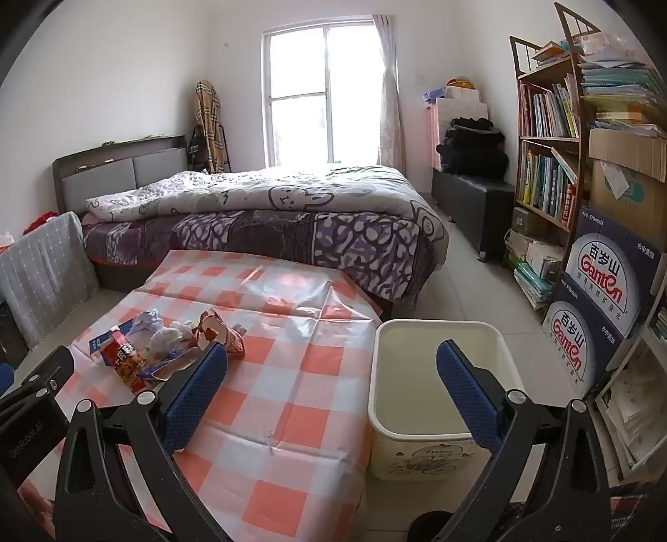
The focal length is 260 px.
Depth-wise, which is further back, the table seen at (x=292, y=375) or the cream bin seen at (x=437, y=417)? the cream bin
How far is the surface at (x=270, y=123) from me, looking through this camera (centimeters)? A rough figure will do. 250 centimeters
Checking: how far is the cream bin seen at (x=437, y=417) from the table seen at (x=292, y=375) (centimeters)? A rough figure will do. 35 centimeters
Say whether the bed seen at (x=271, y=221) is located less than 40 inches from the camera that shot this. yes
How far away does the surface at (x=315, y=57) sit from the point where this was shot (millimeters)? 2077 millimeters
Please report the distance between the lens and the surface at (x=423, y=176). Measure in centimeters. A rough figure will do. 242 centimeters
